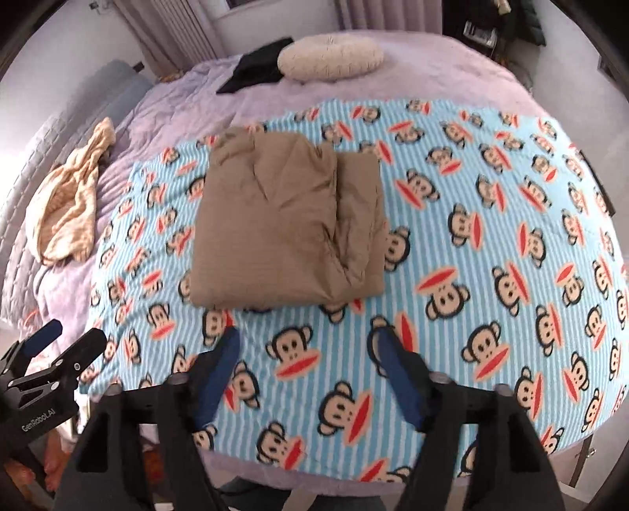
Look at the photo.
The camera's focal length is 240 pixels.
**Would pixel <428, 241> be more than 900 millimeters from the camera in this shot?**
nope

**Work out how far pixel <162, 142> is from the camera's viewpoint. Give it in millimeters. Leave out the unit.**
740

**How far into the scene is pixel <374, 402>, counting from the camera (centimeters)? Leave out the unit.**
27.3

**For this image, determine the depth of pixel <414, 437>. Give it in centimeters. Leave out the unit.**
23.0

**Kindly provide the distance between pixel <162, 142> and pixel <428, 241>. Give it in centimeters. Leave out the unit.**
98.2

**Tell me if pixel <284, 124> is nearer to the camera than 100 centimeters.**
yep

